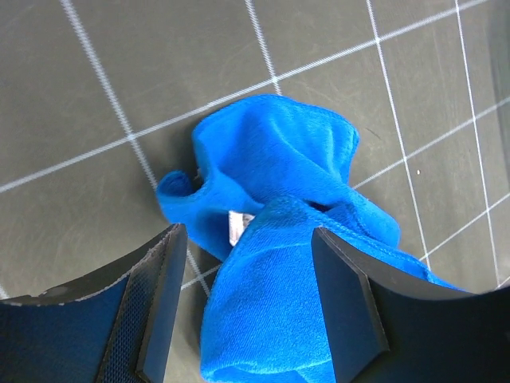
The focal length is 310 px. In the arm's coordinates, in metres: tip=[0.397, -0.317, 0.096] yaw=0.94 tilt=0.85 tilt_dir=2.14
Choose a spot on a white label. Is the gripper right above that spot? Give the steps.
White label: at (240, 221)
Spot straight below the gripper: (220, 216)
Error right in the picture ~ 0.010 m
Error up in the picture ~ -0.003 m
Picture right, in the arm's axes = (cos(yaw), sin(yaw)) = (cos(0.94), sin(0.94)) = (0.590, 0.808)
Picture up, in the arm's axes = (-sin(yaw), cos(yaw)) = (-0.808, 0.590)
Move = error right * picture right + error up * picture up = 0.010 * (0.590, 0.808) + (-0.003) * (-0.808, 0.590) = (0.008, 0.006) m
Goal = tip + move = (0.397, -0.317) + (0.008, 0.006) = (0.405, -0.311) m
Distance to move = sqrt(0.008**2 + 0.006**2) = 0.010 m
Lined up (within 0.02 m)? 0.010 < 0.02, so yes
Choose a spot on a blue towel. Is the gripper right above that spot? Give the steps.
Blue towel: at (275, 155)
Spot straight below the gripper: (220, 216)
Error right in the picture ~ 0.039 m
Error up in the picture ~ 0.037 m
Picture right, in the arm's axes = (cos(yaw), sin(yaw)) = (cos(0.94), sin(0.94)) = (0.590, 0.808)
Picture up, in the arm's axes = (-sin(yaw), cos(yaw)) = (-0.808, 0.590)
Move = error right * picture right + error up * picture up = 0.039 * (0.590, 0.808) + 0.037 * (-0.808, 0.590) = (-0.007, 0.053) m
Goal = tip + move = (0.397, -0.317) + (-0.007, 0.053) = (0.390, -0.264) m
Distance to move = sqrt((-0.007)**2 + 0.053**2) = 0.053 m
Lined up (within 0.02 m)? 0.053 >= 0.02, so no
